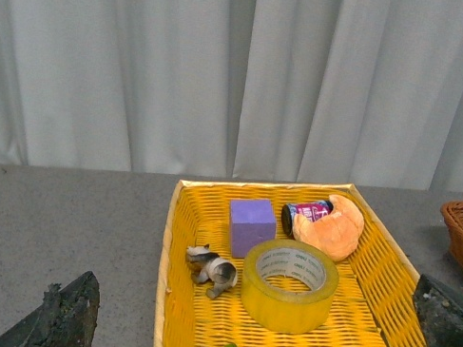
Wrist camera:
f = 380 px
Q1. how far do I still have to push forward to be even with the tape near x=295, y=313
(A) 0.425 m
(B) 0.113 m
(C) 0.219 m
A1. C

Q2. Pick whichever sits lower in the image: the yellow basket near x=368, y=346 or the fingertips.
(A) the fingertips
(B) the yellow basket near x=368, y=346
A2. B

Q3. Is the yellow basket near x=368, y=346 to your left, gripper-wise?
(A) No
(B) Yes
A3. A

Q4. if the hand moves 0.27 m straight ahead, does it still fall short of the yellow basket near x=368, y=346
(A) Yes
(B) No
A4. B

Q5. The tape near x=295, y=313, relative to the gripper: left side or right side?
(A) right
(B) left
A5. A

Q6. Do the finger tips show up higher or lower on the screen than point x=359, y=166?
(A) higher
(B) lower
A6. B

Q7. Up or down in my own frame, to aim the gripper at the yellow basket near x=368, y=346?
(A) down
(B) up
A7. A

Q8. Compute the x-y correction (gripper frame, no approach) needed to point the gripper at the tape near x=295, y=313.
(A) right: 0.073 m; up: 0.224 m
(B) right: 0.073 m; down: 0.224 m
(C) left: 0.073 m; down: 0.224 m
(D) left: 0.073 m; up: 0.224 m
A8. B

